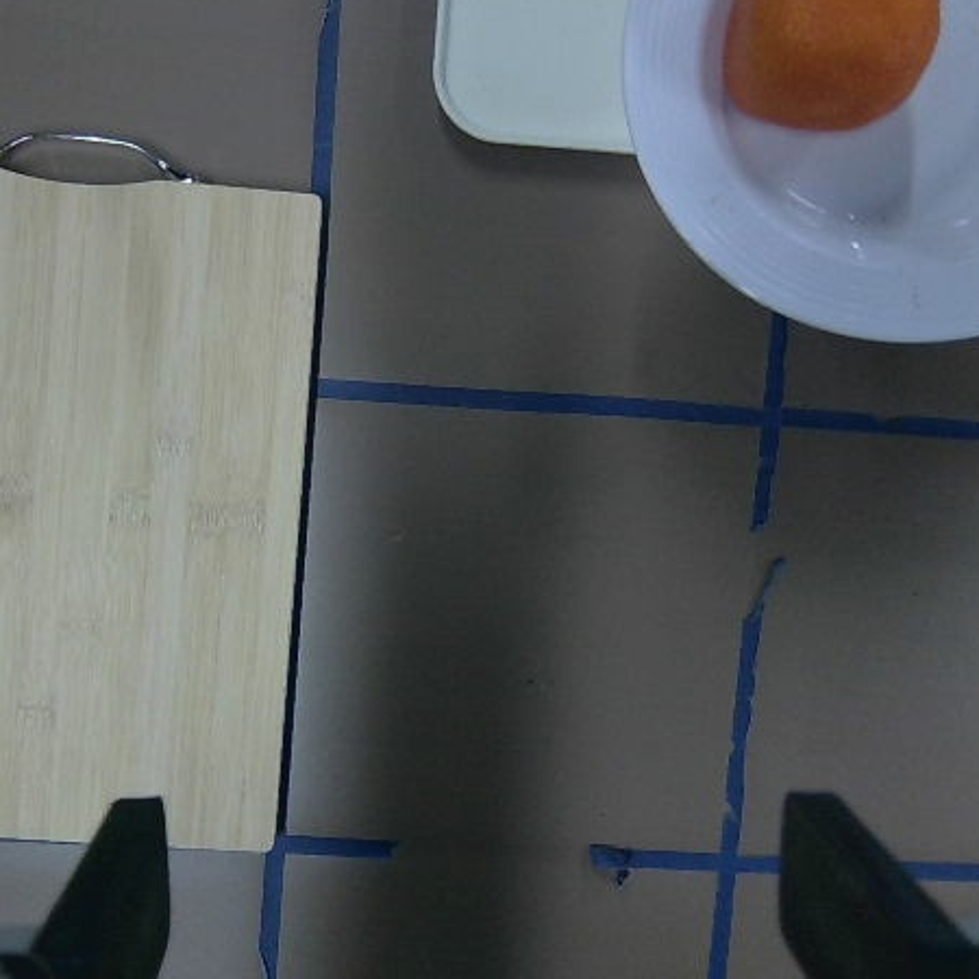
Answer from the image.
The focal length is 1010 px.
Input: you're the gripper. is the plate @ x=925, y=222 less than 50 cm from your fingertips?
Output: Yes
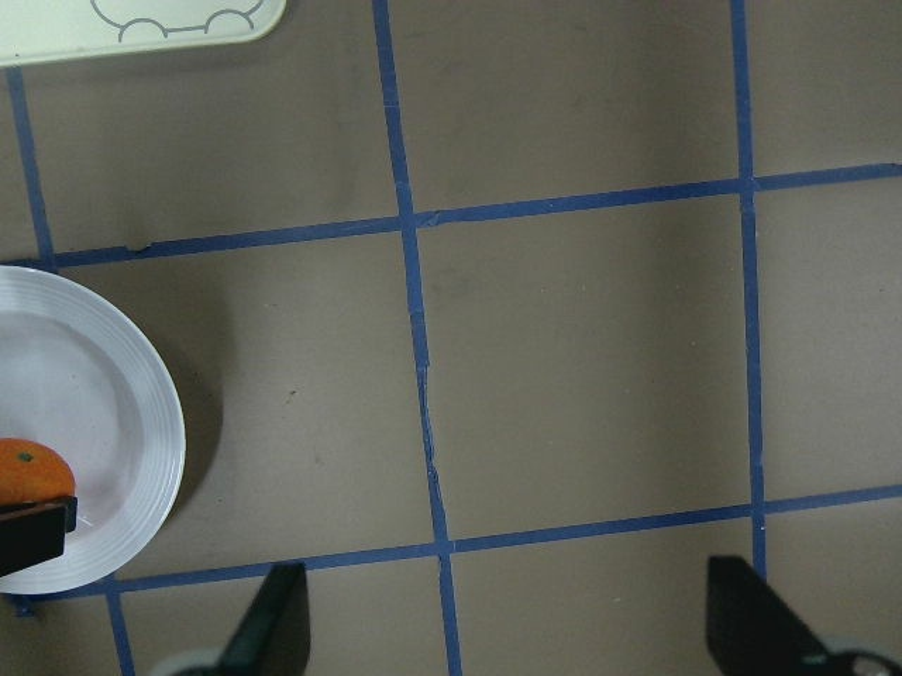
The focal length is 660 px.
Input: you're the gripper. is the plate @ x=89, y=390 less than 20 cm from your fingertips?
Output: No
